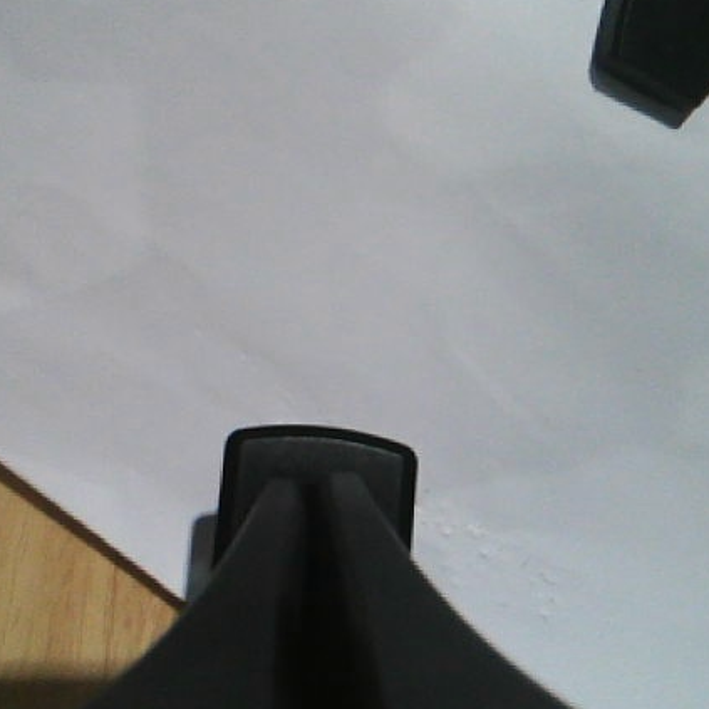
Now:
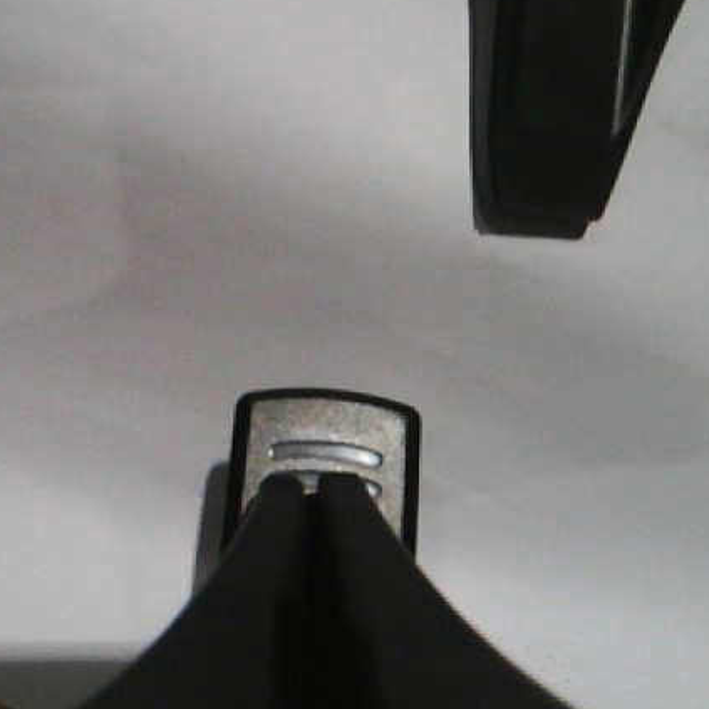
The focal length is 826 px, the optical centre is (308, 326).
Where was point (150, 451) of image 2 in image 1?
[148, 476]
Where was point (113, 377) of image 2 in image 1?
[115, 407]
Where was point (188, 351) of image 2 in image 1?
[185, 382]
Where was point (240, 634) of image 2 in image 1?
on the gripper
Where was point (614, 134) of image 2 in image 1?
moved
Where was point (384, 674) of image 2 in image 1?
on the gripper
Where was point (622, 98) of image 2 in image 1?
moved
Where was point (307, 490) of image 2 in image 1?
on the gripper
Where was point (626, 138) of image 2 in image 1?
moved
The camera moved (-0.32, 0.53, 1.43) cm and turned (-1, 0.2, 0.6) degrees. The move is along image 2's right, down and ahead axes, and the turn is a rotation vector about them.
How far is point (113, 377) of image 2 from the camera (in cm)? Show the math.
Same point in image 1: (115, 407)
Lens distortion: small
Without the rotation = (115, 407) rotated by (1, -0.2, -0.6) degrees = (113, 395)
Disparity in y = 395 − 377 = 18 px
Pixels from centre = 395 − 326 = 69 px
Depth = (focal length × move down − pixels from centre × move ahead) ÷ disparity = (826 × 0.53 − 69 × 1.43) ÷ 18 = (437.78 − 98.67) ÷ 18 = 339.11 ÷ 18 = 18.8 cm
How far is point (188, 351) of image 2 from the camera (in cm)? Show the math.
Same point in image 1: (185, 382)
Lens distortion: small
Without the rotation = (185, 382) rotated by (1, -0.2, -0.6) degrees = (183, 369)
Disparity in y = 369 − 351 = 18 px
Pixels from centre = 369 − 326 = 43 px
Depth = (focal length × move down − pixels from centre × move ahead) ÷ disparity = (826 × 0.53 − 43 × 1.43) ÷ 18 = (437.78 − 61.49) ÷ 18 = 376.29 ÷ 18 = 20.9 cm
